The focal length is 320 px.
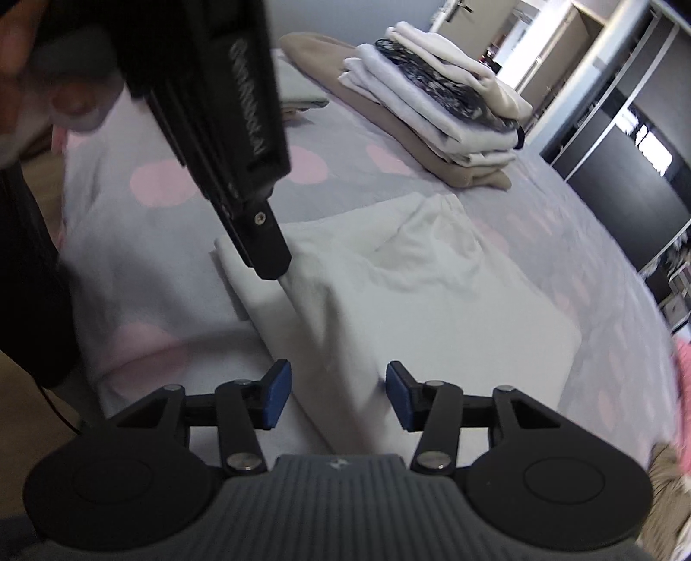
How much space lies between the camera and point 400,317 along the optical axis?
0.728ft

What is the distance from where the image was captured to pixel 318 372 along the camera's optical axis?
0.19 metres

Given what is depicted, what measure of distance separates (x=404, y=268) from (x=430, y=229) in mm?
81

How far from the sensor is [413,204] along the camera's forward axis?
34.2cm

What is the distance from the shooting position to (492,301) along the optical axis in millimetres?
300

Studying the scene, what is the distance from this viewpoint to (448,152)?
0.42 metres

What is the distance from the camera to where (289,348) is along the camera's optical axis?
0.650 ft

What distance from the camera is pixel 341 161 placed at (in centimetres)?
36.6

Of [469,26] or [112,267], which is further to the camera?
[469,26]

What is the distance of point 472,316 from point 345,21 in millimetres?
1764

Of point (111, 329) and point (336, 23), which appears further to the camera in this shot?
point (336, 23)

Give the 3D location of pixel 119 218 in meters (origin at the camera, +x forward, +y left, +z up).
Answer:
(0.210, 0.177, 0.059)

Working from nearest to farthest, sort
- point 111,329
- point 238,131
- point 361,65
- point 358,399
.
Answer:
point 238,131 → point 358,399 → point 111,329 → point 361,65

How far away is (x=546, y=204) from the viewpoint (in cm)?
66.8

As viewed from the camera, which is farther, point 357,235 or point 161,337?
point 357,235

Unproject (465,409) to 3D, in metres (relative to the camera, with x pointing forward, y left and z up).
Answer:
(0.091, -0.039, -0.037)

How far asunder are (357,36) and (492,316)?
181.2cm

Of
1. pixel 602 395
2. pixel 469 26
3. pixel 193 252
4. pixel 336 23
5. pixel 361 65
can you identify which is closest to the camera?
pixel 193 252

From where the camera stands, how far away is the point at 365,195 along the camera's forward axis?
342 mm

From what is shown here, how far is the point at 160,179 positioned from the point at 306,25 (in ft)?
5.13

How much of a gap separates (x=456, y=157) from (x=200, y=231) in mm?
367

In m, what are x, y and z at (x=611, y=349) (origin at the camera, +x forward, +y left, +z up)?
(0.415, -0.471, -0.100)

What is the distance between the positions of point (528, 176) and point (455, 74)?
0.52 metres
